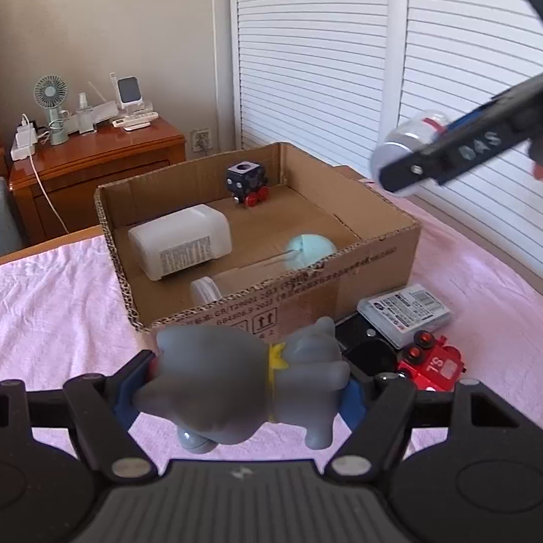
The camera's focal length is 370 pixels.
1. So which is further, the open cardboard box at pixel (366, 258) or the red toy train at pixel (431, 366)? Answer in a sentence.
Measured from the camera, the farther of the open cardboard box at pixel (366, 258) and the red toy train at pixel (431, 366) is the open cardboard box.
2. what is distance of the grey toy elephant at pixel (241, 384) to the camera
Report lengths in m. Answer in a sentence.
The z-distance from the camera to the grey toy elephant at pixel (241, 384) is 0.114 metres.
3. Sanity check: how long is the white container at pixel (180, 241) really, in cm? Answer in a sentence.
Physically, the white container at pixel (180, 241) is about 8.8 centimetres in length.
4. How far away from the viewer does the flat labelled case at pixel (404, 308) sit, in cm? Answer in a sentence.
In this image, the depth of the flat labelled case at pixel (404, 308) is roughly 29.9 centimetres.
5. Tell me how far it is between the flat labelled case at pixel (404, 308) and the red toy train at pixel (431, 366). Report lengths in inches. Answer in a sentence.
The flat labelled case at pixel (404, 308) and the red toy train at pixel (431, 366) sit about 2.7 inches from each other.
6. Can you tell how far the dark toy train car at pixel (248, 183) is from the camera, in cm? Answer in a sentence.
From the viewpoint of this photo, the dark toy train car at pixel (248, 183) is 43.3 centimetres away.
